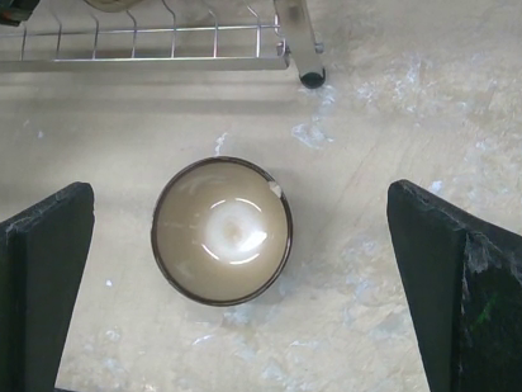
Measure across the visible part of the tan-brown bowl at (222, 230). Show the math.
Real size ≈ 11.3 cm
Edge pixels: (221, 156), (221, 306)
Size in pixels = 306 - 156 = 150 px
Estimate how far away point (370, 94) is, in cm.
43.5
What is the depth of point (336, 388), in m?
0.395
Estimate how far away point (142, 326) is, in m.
0.440
